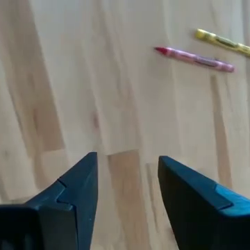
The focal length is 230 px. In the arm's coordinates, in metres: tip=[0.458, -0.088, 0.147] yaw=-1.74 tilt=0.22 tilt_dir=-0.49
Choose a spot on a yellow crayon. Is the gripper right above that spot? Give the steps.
Yellow crayon: pixel (232, 44)
Going straight down, the gripper lands at: (112, 121)
Error right in the image ~ 0.136 m
Error up in the image ~ 0.086 m
Image right, in the arm's axes = (cos(yaw), sin(yaw)) = (cos(-1.74), sin(-1.74)) = (-0.168, -0.986)
Image up, in the arm's axes = (-sin(yaw), cos(yaw)) = (0.986, -0.168)
Move = error right * image right + error up * image up = 0.136 * (-0.168, -0.986) + 0.086 * (0.986, -0.168) = (0.062, -0.149) m
Target = tip + move = (0.458, -0.088) + (0.062, -0.149) = (0.520, -0.237) m
Length of the move = sqrt(0.062**2 + (-0.149)**2) = 0.161 m
Lined up (within 0.02 m)? 0.161 >= 0.02, so no
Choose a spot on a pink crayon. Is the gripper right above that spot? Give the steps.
Pink crayon: pixel (193, 58)
Going straight down, the gripper lands at: (112, 121)
Error right in the image ~ 0.091 m
Error up in the image ~ 0.070 m
Image right, in the arm's axes = (cos(yaw), sin(yaw)) = (cos(-1.74), sin(-1.74)) = (-0.168, -0.986)
Image up, in the arm's axes = (-sin(yaw), cos(yaw)) = (0.986, -0.168)
Move = error right * image right + error up * image up = 0.091 * (-0.168, -0.986) + 0.070 * (0.986, -0.168) = (0.054, -0.101) m
Target = tip + move = (0.458, -0.088) + (0.054, -0.101) = (0.512, -0.189) m
Length of the move = sqrt(0.054**2 + (-0.101)**2) = 0.115 m
Lined up (within 0.02 m)? 0.115 >= 0.02, so no
